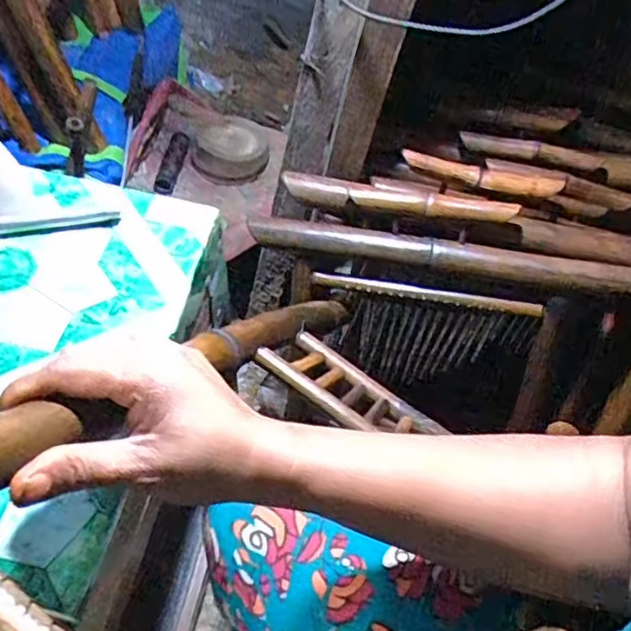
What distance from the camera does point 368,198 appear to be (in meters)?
0.589

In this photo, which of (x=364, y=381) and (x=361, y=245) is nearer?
(x=364, y=381)

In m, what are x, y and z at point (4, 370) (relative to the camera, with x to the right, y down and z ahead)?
(-0.200, 0.036, 0.390)

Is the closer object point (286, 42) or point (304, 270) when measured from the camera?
point (304, 270)

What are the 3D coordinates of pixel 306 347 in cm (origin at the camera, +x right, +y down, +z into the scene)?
(-0.8, 2.7, 51.2)

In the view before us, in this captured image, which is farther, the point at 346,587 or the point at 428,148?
the point at 428,148

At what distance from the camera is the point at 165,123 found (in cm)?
92.4

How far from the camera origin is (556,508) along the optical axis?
12.30 inches

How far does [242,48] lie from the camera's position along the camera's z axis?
4.708 ft

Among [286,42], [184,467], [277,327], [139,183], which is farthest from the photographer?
[286,42]

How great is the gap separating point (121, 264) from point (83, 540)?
7.55 inches

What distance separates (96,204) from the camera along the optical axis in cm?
46.3

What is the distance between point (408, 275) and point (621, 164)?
285mm

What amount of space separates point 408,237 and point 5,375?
1.228 ft

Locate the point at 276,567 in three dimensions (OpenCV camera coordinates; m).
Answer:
(-0.026, 0.172, 0.414)

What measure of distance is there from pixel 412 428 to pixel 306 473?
196mm

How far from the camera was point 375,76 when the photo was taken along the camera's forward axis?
0.571m

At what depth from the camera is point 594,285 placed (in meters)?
0.562

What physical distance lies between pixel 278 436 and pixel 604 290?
1.295 feet

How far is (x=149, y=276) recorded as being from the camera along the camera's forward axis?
435 mm

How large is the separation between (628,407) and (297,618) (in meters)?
0.435

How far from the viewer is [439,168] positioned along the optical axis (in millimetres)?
583

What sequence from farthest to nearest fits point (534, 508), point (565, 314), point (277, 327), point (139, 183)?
point (139, 183)
point (565, 314)
point (277, 327)
point (534, 508)
